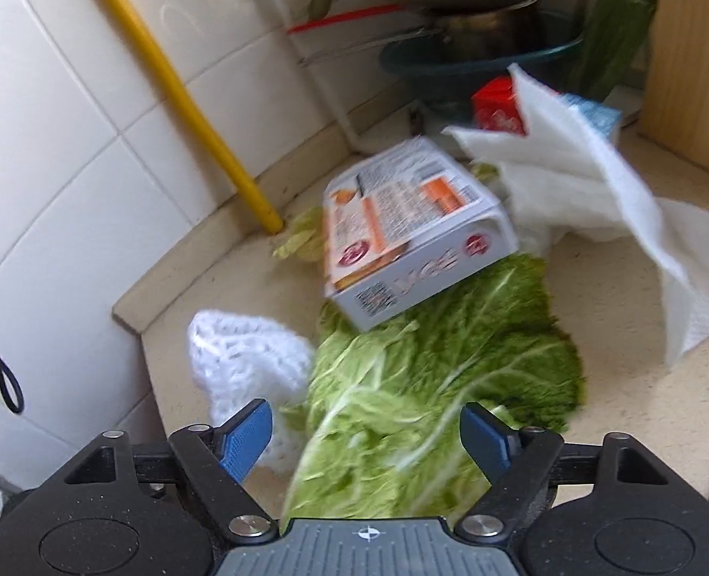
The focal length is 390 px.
> Find the depth of the spot at (197, 294). (in cm)
37.8 cm
> Could you work out the distance between the spot at (573, 25) and the spot at (681, 421) in cm?
35.7 cm
> Tell me the distance from the viewpoint to the spot at (139, 280). (in cm)
37.3 cm
> In the actual world, the spot at (139, 280) is how far from the spot at (222, 501) in cm?
37.6 cm
> In this picture, how far from the camera is the spot at (222, 501) in cm?
6.0 cm
> Is the spot at (670, 183) nearer the camera than the spot at (573, 25), or is it the reverse?
the spot at (670, 183)
